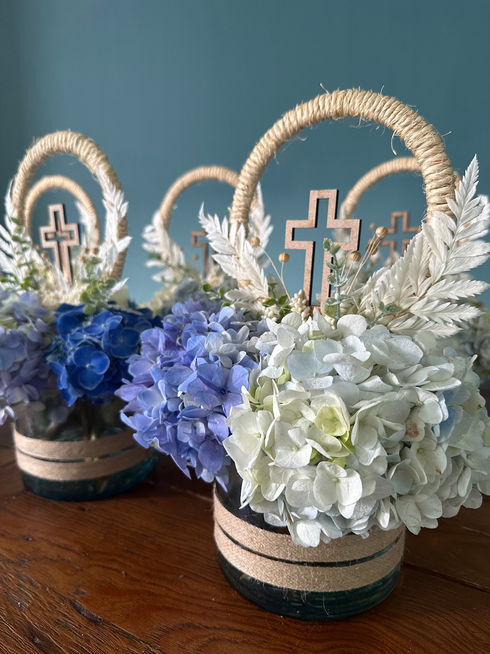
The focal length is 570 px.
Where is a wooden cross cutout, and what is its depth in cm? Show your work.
Location: (311, 244)
Endpoints: (310, 305), (331, 189)
Apparent size = √((331 − 310)² + (305 − 189)²) = 118 px
Real size ≈ 8.3 cm
Depth = focal length × real size ÷ apparent size = 570 × 8.3 ÷ 118 = 40.1 cm
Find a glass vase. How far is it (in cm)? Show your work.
Location: (302, 567)
Endpoints: (215, 540), (392, 588)
Apparent size = √((392 − 215)² + (588 − 540)²) = 183 px
Real size ≈ 11.2 cm
Depth = focal length × real size ÷ apparent size = 570 × 11.2 ÷ 183 = 34.9 cm
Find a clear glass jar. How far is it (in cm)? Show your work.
Location: (289, 595)
Endpoints: (216, 494), (361, 612)
Apparent size = √((361 − 216)² + (612 − 494)²) = 187 px
Real size ≈ 11.6 cm
Depth = focal length × real size ÷ apparent size = 570 × 11.6 ÷ 187 = 35.4 cm
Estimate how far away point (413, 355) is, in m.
0.312
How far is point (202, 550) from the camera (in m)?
0.418
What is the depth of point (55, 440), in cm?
47.9
